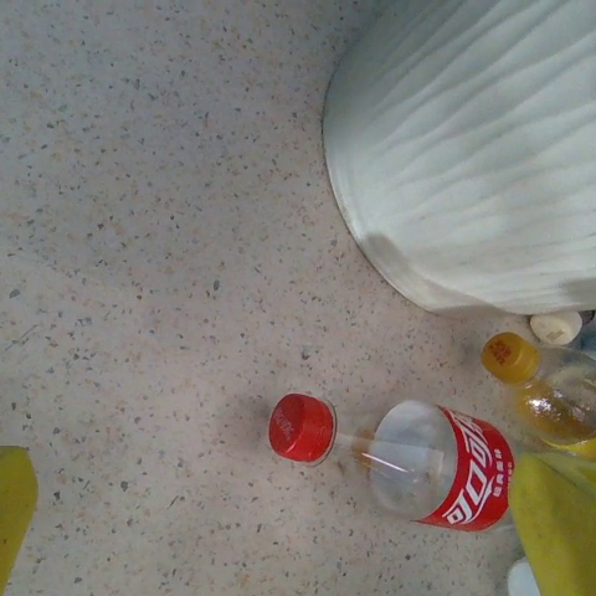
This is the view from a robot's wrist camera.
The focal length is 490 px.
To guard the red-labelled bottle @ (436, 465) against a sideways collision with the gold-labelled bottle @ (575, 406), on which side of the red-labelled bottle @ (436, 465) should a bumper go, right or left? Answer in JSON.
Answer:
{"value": "right"}
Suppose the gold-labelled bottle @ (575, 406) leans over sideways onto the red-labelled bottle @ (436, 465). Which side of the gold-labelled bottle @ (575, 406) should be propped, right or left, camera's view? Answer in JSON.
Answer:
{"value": "left"}
